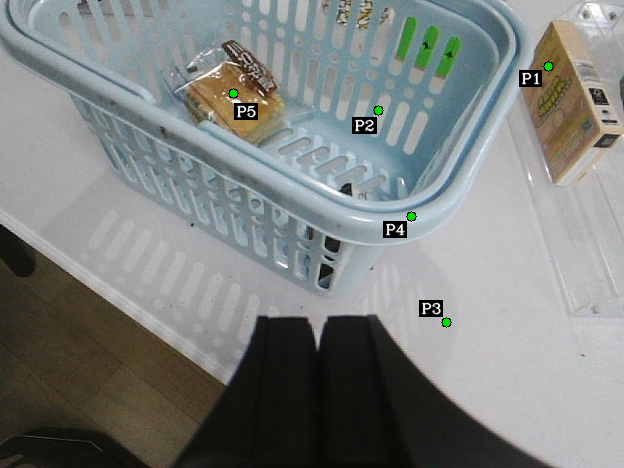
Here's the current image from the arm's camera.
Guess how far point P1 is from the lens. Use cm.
51.0 cm.

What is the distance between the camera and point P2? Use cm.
48.2 cm.

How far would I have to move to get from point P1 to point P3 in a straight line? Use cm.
30.0 cm.

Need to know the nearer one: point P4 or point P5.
Point P4.

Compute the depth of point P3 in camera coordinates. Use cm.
41.2 cm.

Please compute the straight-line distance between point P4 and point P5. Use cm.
26.5 cm.

